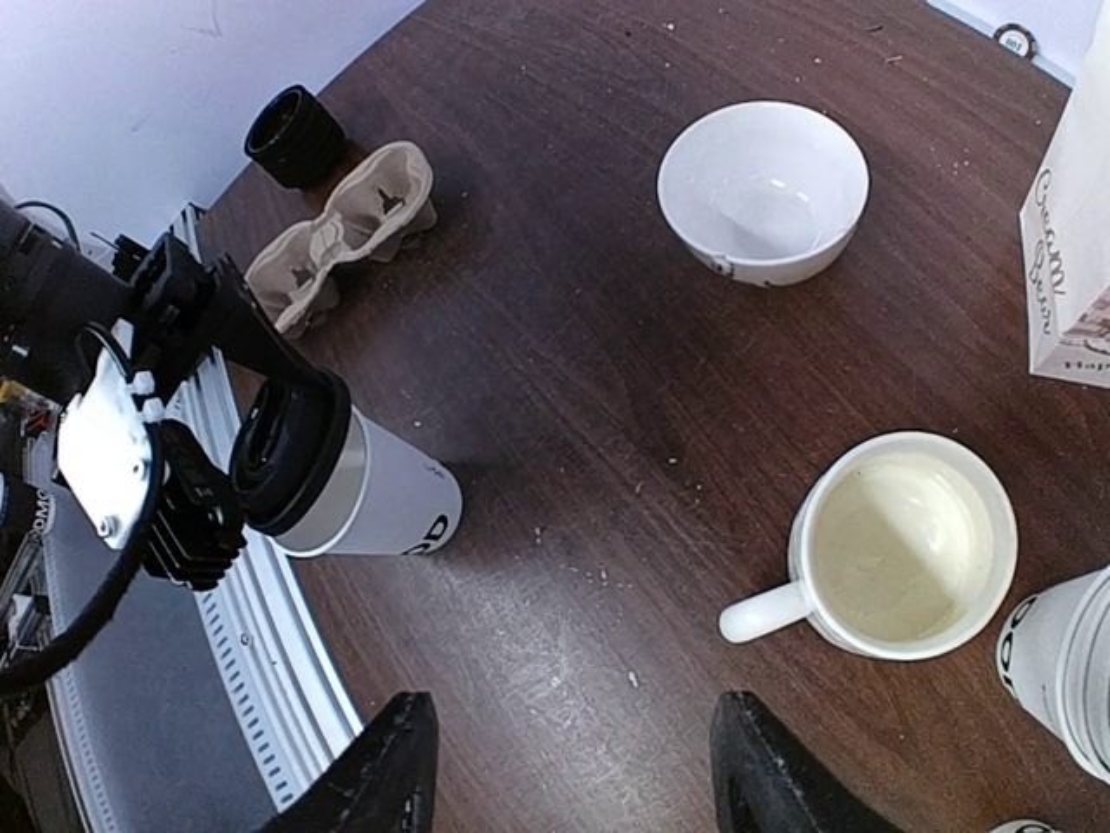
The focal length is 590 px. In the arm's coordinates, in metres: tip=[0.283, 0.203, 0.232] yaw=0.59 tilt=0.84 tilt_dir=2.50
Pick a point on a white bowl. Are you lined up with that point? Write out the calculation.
White bowl: pixel (765, 177)
Where the gripper would land if lowered vertically: (721, 652)
Error right in the image ≈ 0.062 m
Error up in the image ≈ 0.271 m
Image right, in the arm's axes = (cos(yaw), sin(yaw)) = (cos(0.59), sin(0.59)) = (0.831, 0.556)
Image up, in the arm's axes = (-sin(yaw), cos(yaw)) = (-0.556, 0.831)
Move = error right · image right + error up · image up = 0.062 · (0.831, 0.556) + 0.271 · (-0.556, 0.831) = (-0.099, 0.260) m
Goal = tip + move = (0.283, 0.203) + (-0.099, 0.260) = (0.184, 0.463) m
Length of the move = √((-0.099)² + 0.260²) = 0.278 m
Lined up (within 0.02 m)? 0.278 ≥ 0.02, so no
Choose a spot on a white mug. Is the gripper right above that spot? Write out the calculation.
White mug: pixel (904, 537)
Where the gripper would land if lowered vertically: (721, 652)
Error right in the image ≈ 0.100 m
Error up in the image ≈ 0.049 m
Image right, in the arm's axes = (cos(yaw), sin(yaw)) = (cos(0.59), sin(0.59)) = (0.831, 0.556)
Image up, in the arm's axes = (-sin(yaw), cos(yaw)) = (-0.556, 0.831)
Move = error right · image right + error up · image up = 0.100 · (0.831, 0.556) + 0.049 · (-0.556, 0.831) = (0.056, 0.096) m
Goal = tip + move = (0.283, 0.203) + (0.056, 0.096) = (0.339, 0.299) m
Length of the move = √(0.056² + 0.096²) = 0.111 m
Lined up (within 0.02 m)? 0.111 ≥ 0.02, so no
